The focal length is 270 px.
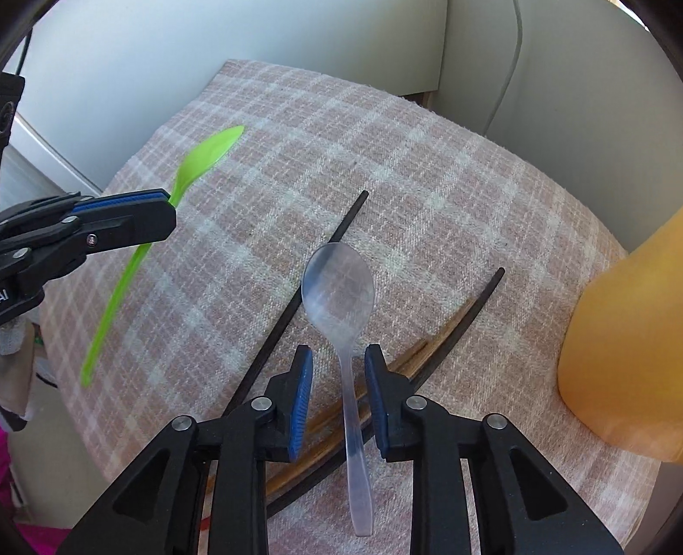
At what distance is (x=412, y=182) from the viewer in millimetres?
157

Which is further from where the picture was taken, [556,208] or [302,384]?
[556,208]

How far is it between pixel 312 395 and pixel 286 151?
0.530ft

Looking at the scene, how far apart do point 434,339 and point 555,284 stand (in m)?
0.091

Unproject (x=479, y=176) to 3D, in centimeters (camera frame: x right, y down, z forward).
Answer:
(9.3, -6.9, 15.5)

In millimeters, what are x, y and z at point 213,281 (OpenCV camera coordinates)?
(-78, 2, 149)

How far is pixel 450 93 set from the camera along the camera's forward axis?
1.171 feet

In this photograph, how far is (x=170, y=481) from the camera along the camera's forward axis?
4.1 cm

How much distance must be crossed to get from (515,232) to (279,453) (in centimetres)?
16.7

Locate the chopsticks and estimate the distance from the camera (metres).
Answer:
(452,330), 0.124 metres

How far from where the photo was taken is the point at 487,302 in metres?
0.129

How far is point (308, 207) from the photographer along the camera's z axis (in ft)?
0.519

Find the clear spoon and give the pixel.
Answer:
[339, 291]

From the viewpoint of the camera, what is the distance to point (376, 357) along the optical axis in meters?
0.105

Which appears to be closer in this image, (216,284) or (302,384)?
(302,384)

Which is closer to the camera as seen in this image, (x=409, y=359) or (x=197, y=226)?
(x=409, y=359)

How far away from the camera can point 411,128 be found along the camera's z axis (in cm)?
17.3

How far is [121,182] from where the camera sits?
0.201 m

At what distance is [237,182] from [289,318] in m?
0.107
